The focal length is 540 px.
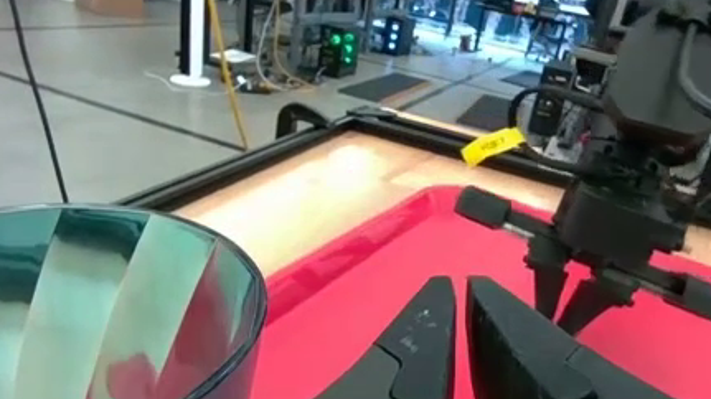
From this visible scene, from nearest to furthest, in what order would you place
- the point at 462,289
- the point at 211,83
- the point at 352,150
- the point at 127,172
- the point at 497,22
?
the point at 462,289
the point at 352,150
the point at 127,172
the point at 211,83
the point at 497,22

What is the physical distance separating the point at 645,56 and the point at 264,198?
0.375 metres

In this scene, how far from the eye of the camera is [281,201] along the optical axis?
1.790ft

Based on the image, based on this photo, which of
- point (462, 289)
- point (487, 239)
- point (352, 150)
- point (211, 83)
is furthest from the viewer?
point (211, 83)

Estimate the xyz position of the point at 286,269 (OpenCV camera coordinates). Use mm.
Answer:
(-48, 50, 388)

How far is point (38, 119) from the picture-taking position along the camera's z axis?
10.456 ft

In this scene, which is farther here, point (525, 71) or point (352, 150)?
point (525, 71)

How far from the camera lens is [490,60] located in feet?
17.829

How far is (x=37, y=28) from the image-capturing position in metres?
5.200

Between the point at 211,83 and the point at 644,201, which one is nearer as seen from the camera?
the point at 644,201

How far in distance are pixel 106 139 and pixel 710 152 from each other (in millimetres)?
2936

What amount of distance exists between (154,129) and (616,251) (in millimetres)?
3309

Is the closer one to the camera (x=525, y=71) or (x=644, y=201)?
(x=644, y=201)

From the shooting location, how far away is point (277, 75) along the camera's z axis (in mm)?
4883

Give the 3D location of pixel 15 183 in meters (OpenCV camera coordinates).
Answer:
(-1.455, -0.066, 2.450)

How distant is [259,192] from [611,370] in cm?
52.0

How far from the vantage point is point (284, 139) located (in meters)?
0.689

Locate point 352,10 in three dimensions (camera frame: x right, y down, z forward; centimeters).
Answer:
(-1.9, -187.7, 538.2)

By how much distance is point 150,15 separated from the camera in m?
6.140

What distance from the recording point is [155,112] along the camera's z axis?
11.683ft

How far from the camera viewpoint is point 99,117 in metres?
3.362

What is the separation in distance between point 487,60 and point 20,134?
4.126 meters

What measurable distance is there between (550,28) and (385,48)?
1699mm
